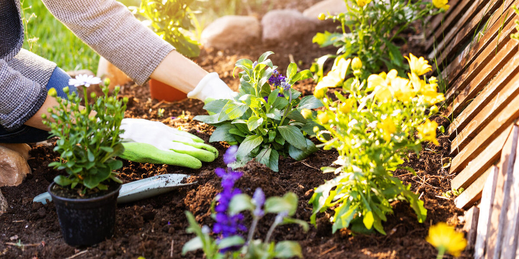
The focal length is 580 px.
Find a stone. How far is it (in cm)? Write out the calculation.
Position in the image: (231, 31)
Edge pixels: (200, 38), (260, 25)
Size in the image = √((260 - 200)² + (38 - 25)²) = 61 px
Physical size ≈ 19.2 cm
Distance = focal length × physical size / size in the image = 580 × 19.2 / 61 = 182.6 cm
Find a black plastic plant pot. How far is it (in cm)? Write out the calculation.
Position in the image: (86, 217)
Edge pixels: (58, 219), (115, 216)
Size in the image = √((115 - 58)² + (219 - 216)²) = 57 px
Physical size ≈ 9.0 cm
Distance = focal length × physical size / size in the image = 580 × 9.0 / 57 = 91.6 cm
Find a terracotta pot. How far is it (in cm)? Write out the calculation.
Position in the image: (165, 91)
Edge pixels: (149, 86), (187, 97)
Size in the image = √((187 - 149)² + (97 - 86)²) = 40 px
Physical size ≈ 9.7 cm
Distance = focal length × physical size / size in the image = 580 × 9.7 / 40 = 140.7 cm
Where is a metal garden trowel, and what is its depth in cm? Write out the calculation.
Position in the image: (140, 187)
Edge pixels: (32, 201), (195, 183)
Size in the image = √((195 - 32)² + (201 - 183)²) = 164 px
Physical size ≈ 29.2 cm
Distance = focal length × physical size / size in the image = 580 × 29.2 / 164 = 103.3 cm
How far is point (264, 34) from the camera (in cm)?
180.4
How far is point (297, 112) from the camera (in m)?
1.138
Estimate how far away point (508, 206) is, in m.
0.870
